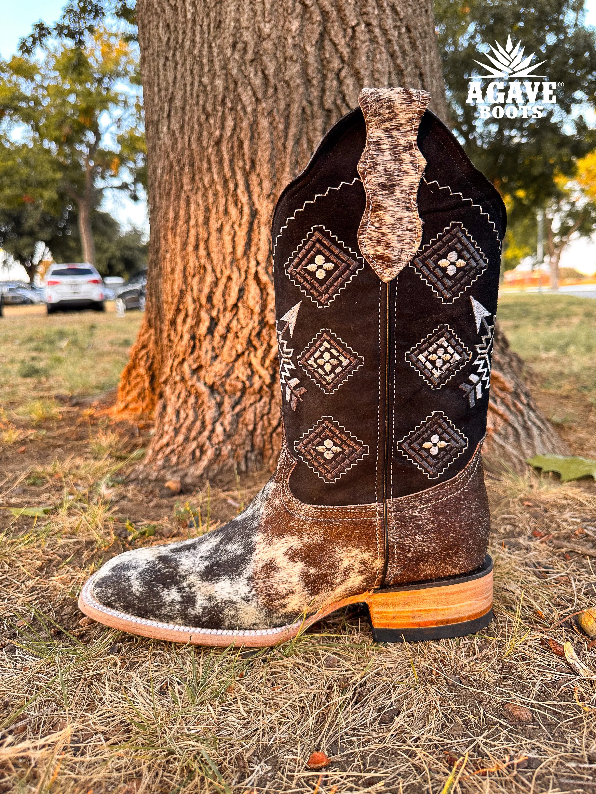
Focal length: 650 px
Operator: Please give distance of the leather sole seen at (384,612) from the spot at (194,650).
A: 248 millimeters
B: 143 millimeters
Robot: B
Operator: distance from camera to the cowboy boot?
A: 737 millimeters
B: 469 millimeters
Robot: B
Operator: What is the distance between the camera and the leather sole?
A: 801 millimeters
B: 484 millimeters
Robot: B
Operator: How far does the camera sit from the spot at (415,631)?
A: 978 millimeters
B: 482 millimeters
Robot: B
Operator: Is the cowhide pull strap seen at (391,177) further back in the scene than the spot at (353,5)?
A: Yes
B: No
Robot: B
